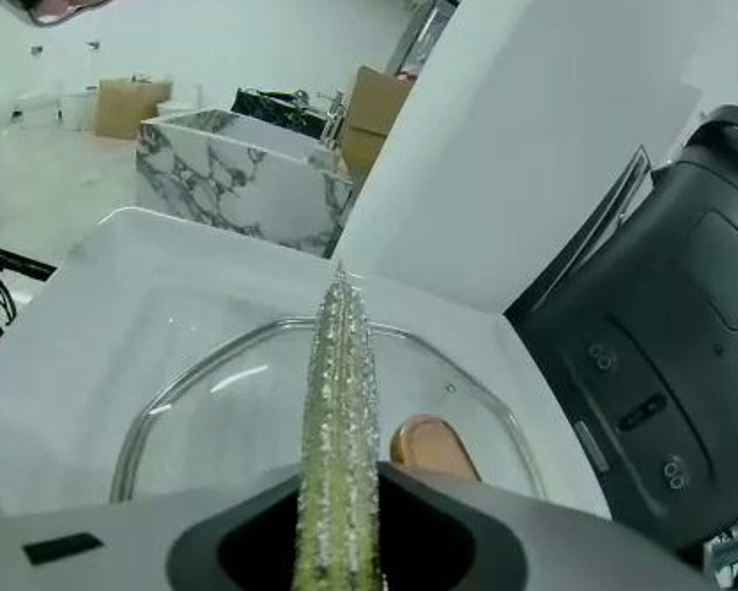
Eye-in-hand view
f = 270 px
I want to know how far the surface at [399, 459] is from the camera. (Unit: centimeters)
10.0 centimeters

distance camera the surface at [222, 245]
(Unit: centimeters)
22.5 centimeters

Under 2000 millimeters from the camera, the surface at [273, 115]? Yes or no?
yes

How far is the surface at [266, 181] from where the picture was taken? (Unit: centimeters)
52.4 centimeters

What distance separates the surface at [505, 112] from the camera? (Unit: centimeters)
23.2 centimeters

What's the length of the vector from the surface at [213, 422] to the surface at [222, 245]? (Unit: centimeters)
15.8 centimeters

